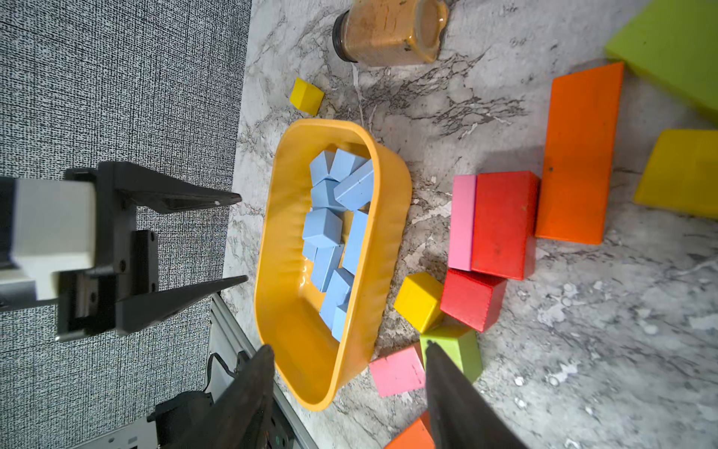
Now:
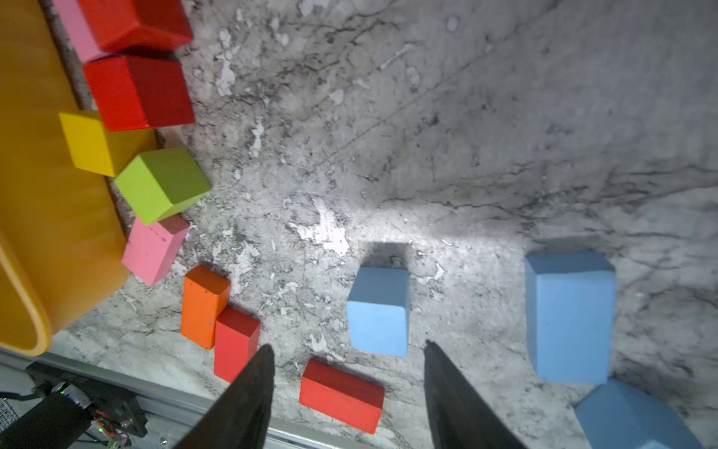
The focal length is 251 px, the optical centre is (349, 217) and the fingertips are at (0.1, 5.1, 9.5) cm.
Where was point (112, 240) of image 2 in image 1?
[371, 346]
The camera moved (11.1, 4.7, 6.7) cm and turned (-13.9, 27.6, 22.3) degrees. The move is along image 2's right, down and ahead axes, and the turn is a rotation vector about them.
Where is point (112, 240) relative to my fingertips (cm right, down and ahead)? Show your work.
Match in image 1: (371, 346)
Lens distortion: small
Without the rotation = (371, 346) rotated by (13.9, -27.6, -22.3) degrees = (286, 286)
Disparity in x = 286 − 112 = 174 px
Pixels from centre = 286 − 349 = -63 px
Depth = (focal length × move right − pixels from centre × move ahead) ÷ disparity = (251 × 11.1 − (-63) × 6.7) ÷ 174 = (2786.1 − (-422.1)) ÷ 174 = 3208.2 ÷ 174 = 18.4 cm
Right of the camera = (x − centre x) × depth ÷ focal length = (112 − 349) × 18.4 ÷ 251 = -17.4 cm
Down from the camera = (y − centre y) × depth ÷ focal length = (240 − 217) × 18.4 ÷ 251 = 1.7 cm
From the fingertips = (right, down, depth) − fingertips = (-17.4, 1.7, 18.4) − (0.1, 5.1, 9.5) = (-17.5, -3.4, 8.9) cm
Between the fingers? no
